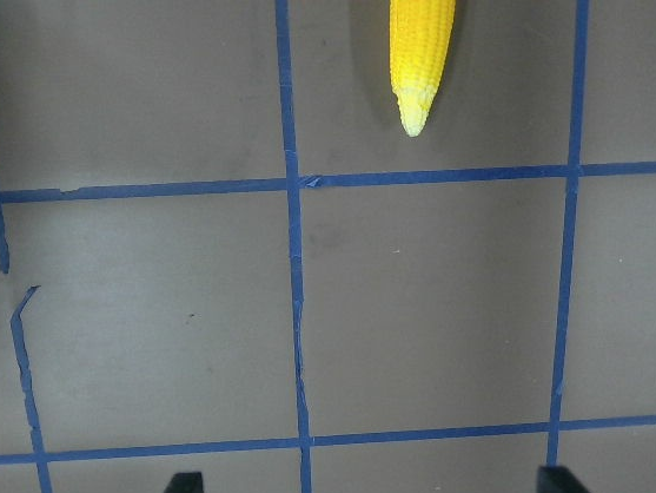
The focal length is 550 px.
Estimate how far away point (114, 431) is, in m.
0.507
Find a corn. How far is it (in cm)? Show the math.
Position in the image: (419, 22)
Opposite edges: (390, 68), (442, 68)
Size in the image = 442 - 390 = 52 px
Actual size ≈ 3.8 cm
Depth = focal length · actual size / size in the image = 550 · 3.8 / 52 = 40.2 cm
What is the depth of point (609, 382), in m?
0.517
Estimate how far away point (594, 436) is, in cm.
53.2
